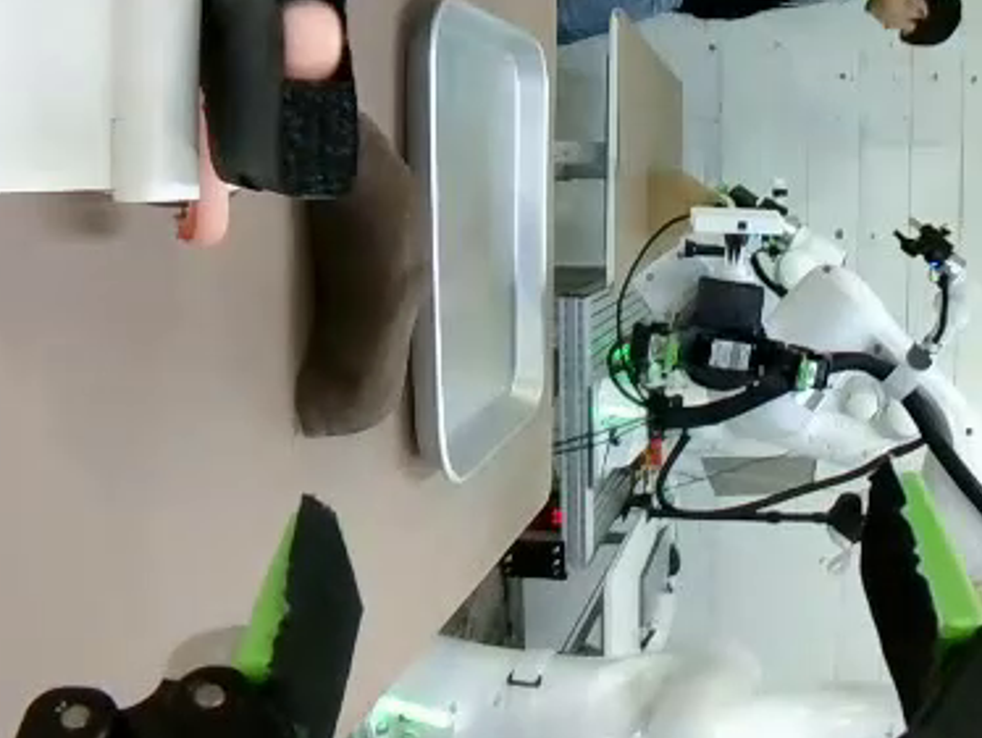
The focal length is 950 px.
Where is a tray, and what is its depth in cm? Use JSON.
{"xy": [479, 106], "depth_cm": 79.5}
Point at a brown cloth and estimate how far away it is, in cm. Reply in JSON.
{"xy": [368, 258], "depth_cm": 51.0}
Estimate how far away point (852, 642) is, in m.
3.647
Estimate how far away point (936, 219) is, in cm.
366.9
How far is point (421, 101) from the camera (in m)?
0.636
